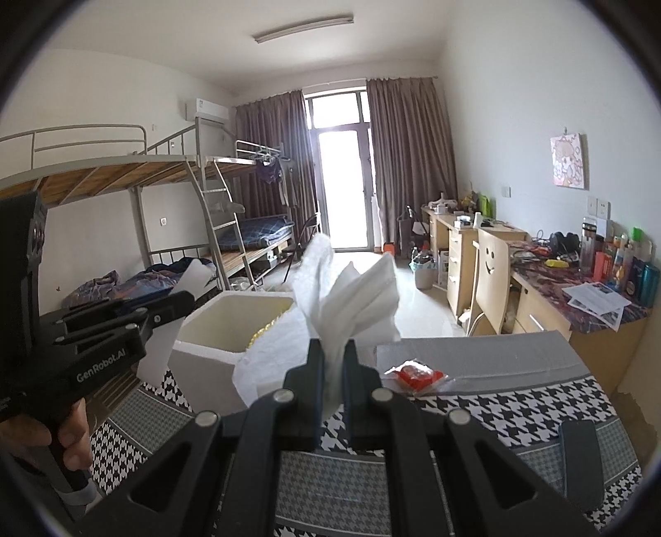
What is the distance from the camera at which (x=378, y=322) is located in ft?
0.385

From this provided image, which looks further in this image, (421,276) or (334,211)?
(334,211)

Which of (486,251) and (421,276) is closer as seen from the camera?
(486,251)

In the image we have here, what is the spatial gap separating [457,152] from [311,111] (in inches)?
91.38

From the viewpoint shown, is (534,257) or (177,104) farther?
(177,104)

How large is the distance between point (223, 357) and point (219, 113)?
159.24 inches

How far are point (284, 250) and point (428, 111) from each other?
2.943 metres

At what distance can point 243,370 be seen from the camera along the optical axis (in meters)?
0.121

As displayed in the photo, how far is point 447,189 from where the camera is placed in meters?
3.243

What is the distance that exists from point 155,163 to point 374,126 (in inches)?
117.29

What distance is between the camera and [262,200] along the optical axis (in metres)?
3.862

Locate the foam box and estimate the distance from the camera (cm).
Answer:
(215,331), 38.6 cm

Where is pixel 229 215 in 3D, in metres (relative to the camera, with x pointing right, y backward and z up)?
(-0.876, -2.013, 0.573)

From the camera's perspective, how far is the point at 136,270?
2048mm

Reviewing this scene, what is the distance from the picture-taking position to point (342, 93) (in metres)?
3.194

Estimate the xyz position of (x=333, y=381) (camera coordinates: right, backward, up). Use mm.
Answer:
(1, -105, -44)

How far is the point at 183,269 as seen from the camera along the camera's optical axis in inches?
71.98

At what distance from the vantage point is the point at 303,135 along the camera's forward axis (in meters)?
3.381
